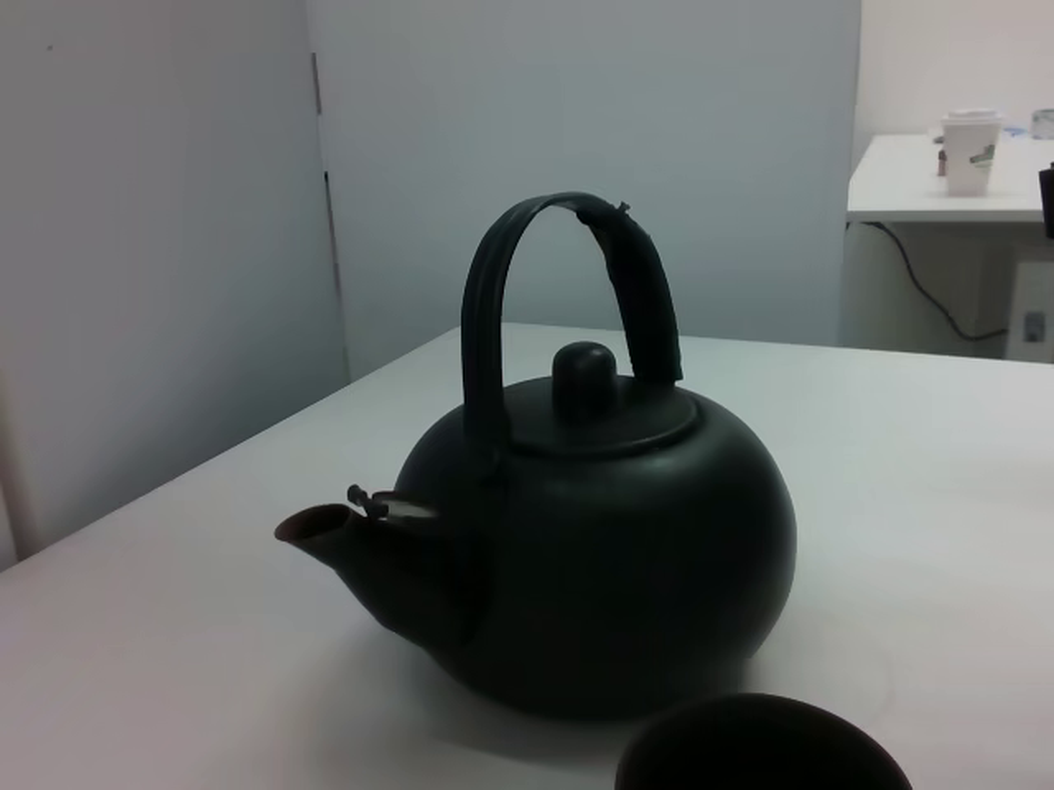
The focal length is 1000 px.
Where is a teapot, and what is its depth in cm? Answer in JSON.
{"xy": [580, 542], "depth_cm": 27.9}
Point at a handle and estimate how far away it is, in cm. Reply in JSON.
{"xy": [634, 272], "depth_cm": 34.5}
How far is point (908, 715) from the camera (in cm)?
30.9
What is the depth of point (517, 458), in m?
0.291
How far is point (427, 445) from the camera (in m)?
0.321
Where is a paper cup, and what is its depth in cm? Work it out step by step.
Location: (972, 130)
Opposite edges: (973, 111), (973, 195)
Apparent span = 195 - 111 = 84 px
Physical span ~ 12.6 cm
Distance = focal length * physical span / apparent span = 1000 * 12.6 / 84 = 150.0 cm
